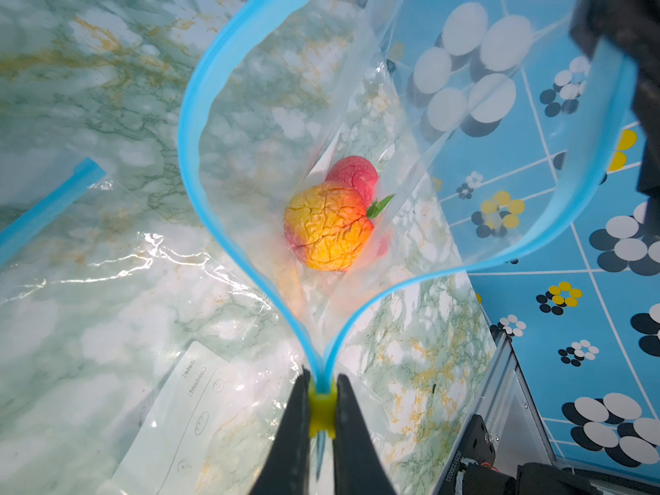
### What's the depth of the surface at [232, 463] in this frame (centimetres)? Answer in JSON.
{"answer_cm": 23.3}

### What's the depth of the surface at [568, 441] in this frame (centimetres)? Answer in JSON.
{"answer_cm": 62.5}

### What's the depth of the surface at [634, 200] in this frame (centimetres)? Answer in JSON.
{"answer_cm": 44.7}

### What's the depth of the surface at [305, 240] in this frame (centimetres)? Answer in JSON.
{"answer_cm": 22.1}

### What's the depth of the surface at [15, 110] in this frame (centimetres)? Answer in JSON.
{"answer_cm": 18.0}

